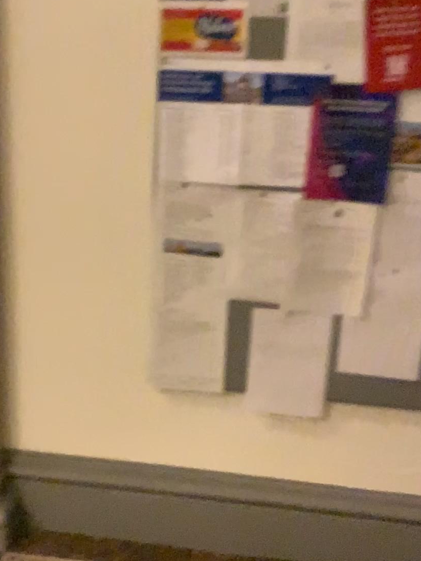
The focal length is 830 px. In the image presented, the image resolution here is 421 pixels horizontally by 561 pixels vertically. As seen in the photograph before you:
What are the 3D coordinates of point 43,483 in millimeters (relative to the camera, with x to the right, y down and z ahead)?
(-484, 589, 2372)

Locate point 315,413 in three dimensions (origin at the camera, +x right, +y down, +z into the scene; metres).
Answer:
(0.29, 0.36, 2.26)

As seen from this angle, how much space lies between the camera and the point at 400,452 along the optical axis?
2296 mm

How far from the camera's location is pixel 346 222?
6.80ft

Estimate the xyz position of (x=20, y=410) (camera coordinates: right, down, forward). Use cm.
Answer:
(-55, 37, 235)

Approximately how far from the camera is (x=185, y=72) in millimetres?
2008

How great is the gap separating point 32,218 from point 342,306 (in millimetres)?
844

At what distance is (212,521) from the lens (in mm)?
2366

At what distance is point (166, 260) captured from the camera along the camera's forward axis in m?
2.16

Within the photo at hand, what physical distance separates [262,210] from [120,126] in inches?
16.4

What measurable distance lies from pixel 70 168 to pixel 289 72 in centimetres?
60

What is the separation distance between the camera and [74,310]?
88.5 inches

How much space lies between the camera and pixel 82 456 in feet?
7.77

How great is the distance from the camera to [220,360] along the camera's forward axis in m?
2.22

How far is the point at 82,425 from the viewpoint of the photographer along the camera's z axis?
235 centimetres
